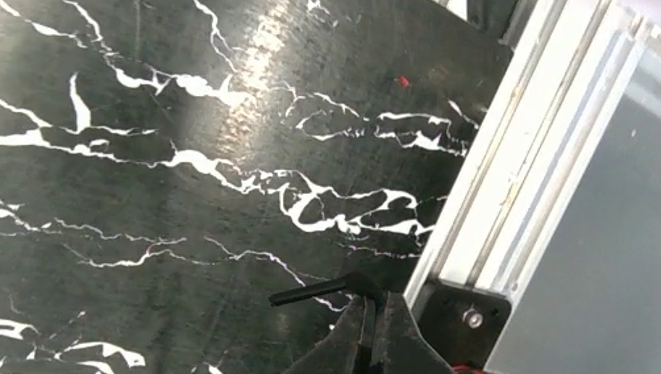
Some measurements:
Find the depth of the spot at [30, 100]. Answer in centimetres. 24.7
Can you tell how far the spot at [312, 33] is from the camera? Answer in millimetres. 274
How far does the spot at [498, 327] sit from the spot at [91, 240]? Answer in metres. 0.246
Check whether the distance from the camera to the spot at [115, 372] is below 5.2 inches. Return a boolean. False
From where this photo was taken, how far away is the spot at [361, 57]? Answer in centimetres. 28.4
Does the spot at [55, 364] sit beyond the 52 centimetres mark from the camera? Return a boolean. False
